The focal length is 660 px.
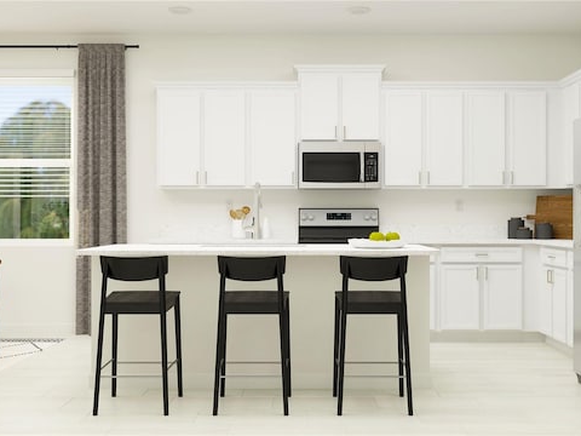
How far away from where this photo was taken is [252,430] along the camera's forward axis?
351 centimetres

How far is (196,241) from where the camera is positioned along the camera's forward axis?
6371mm

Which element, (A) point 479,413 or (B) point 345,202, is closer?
(A) point 479,413

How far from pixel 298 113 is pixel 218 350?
3064 mm

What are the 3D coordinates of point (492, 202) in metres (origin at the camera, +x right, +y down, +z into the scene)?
(2.05, -0.15, 6.63)

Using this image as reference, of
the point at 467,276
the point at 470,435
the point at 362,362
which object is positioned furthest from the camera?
the point at 467,276

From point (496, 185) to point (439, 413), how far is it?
3089 mm

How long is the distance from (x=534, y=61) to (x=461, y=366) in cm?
333

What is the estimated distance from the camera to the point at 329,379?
433 centimetres

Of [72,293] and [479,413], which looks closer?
[479,413]

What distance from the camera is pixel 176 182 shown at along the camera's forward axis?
6336 millimetres

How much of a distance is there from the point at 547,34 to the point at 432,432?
4677mm

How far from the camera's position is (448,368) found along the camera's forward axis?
4973mm

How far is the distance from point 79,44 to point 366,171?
10.3ft

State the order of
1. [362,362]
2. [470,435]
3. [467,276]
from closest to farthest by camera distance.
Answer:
[470,435] < [362,362] < [467,276]

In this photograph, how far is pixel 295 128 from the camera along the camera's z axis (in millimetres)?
6321

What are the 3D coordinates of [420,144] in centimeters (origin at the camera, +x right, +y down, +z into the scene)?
(126, -71, 630)

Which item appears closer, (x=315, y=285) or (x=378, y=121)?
(x=315, y=285)

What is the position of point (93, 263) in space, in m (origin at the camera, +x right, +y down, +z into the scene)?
(-1.31, 0.30, 4.38)

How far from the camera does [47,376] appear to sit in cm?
479

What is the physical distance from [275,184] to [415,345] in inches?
98.6

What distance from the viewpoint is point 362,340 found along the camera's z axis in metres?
4.35

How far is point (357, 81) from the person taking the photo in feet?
20.5
